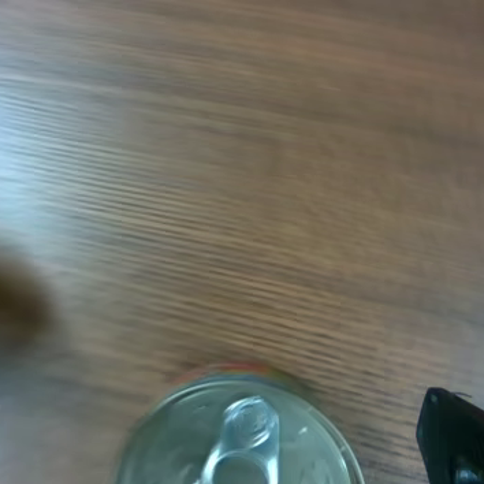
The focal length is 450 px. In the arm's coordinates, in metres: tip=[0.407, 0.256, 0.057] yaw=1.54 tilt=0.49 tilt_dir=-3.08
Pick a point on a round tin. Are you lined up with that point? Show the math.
Round tin: at (234, 436)
Going straight down, the gripper lands at: (214, 349)
Offset right in the image ≈ 0.008 m
Offset up in the image ≈ -0.018 m
Image right, in the arm's axes = (cos(yaw), sin(yaw)) = (cos(1.54), sin(1.54)) = (0.031, 1.000)
Image up, in the arm's axes = (-sin(yaw), cos(yaw)) = (-1.000, 0.031)
Move = offset right × image right + offset up × image up = 0.008 × (0.031, 1.000) + (-0.018) × (-1.000, 0.031) = (0.018, 0.007) m
New position = tip + move = (0.407, 0.256) + (0.018, 0.007) = (0.425, 0.263) m
Distance to move = √(0.018² + 0.007²) = 0.019 m
Lined up (within 0.02 m)? 0.019 < 0.02, so yes
